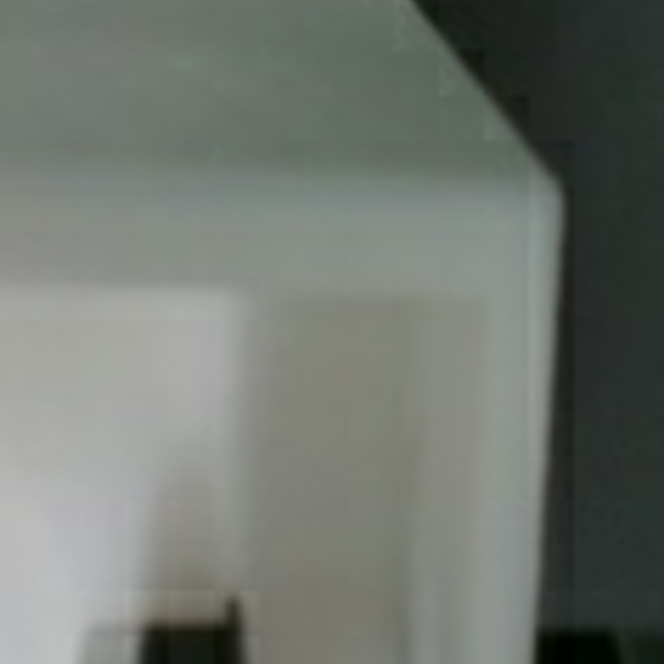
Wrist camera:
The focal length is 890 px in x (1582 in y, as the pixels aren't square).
range to pixel column 582, row 301 - 8 inches
pixel column 576, row 419 depth value - 8 inches
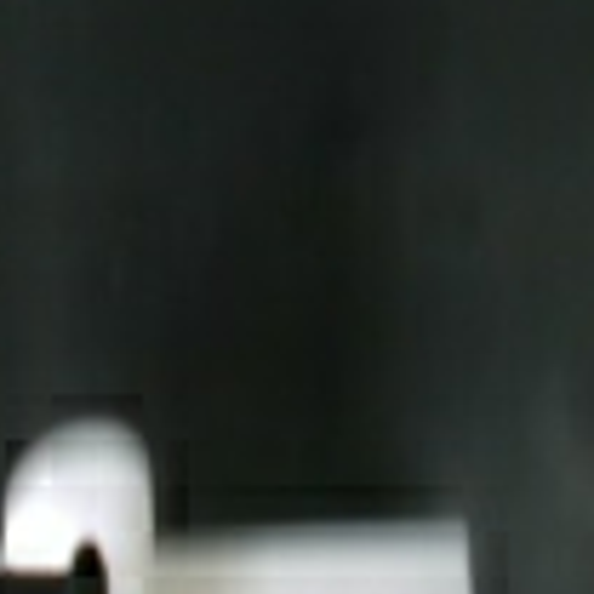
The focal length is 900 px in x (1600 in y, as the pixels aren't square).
range to pixel column 402, row 59 - 7 inches
pixel column 305, row 94 depth value - 7 inches
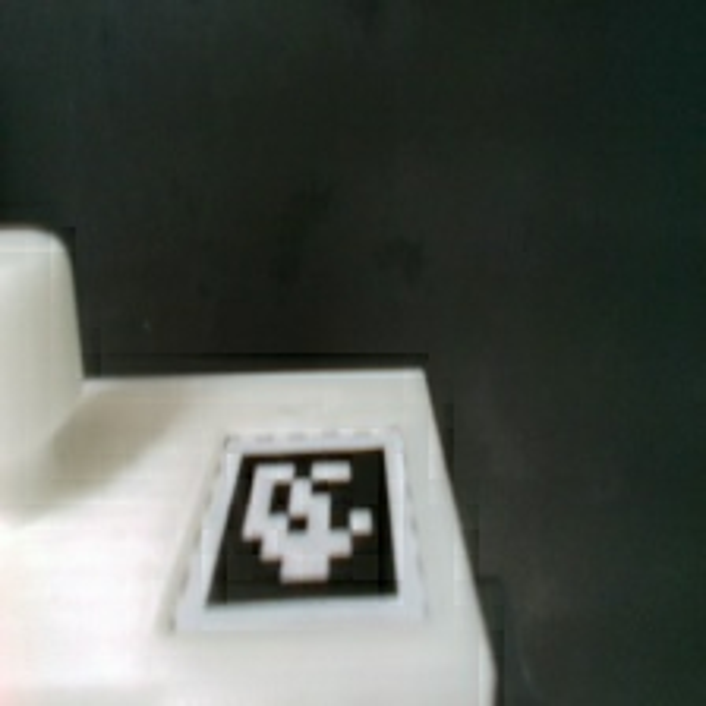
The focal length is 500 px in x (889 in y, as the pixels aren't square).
range to pixel column 625, row 486 - 6 inches
pixel column 597, row 619 depth value - 6 inches
